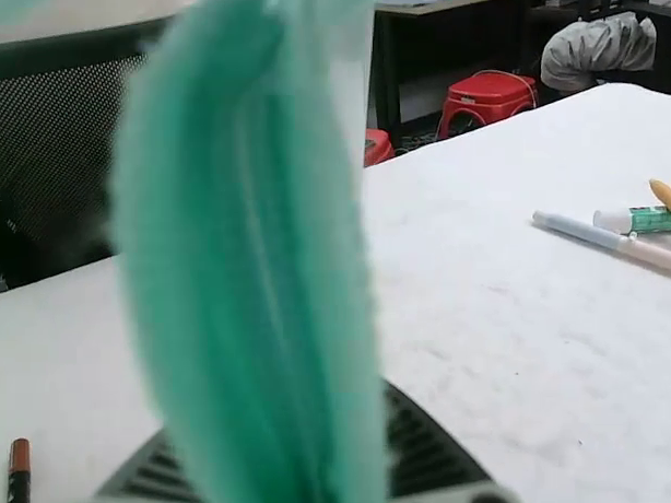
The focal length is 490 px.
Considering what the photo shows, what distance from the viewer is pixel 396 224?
444 millimetres

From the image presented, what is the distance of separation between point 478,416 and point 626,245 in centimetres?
19.2

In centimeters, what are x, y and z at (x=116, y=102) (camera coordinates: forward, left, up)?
(54.9, 24.4, 16.6)

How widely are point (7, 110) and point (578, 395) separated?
22.63 inches

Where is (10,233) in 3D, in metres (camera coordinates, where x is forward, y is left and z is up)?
(0.609, 0.402, 0.022)

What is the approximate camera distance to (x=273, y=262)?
0.09 meters

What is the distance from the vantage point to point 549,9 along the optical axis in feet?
5.84

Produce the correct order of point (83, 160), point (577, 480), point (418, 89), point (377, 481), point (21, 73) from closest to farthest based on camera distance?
point (377, 481), point (577, 480), point (21, 73), point (83, 160), point (418, 89)

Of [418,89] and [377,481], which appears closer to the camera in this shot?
[377,481]

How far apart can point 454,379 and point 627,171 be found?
313mm

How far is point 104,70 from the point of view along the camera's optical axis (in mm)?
517

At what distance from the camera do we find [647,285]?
0.33 metres

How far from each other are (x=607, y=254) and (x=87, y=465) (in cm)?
36.9

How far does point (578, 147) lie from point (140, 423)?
0.49 metres

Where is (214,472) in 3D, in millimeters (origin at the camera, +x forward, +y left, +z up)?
(86, 21, -39)

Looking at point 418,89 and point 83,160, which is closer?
point 83,160

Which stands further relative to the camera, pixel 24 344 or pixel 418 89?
pixel 418 89

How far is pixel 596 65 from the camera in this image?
1.49m

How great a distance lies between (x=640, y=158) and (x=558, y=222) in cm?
16.5

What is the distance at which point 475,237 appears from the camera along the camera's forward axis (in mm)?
410

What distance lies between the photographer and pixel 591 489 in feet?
0.73

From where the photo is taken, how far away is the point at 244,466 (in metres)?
0.09

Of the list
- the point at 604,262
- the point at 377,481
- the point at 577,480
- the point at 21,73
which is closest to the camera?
the point at 377,481
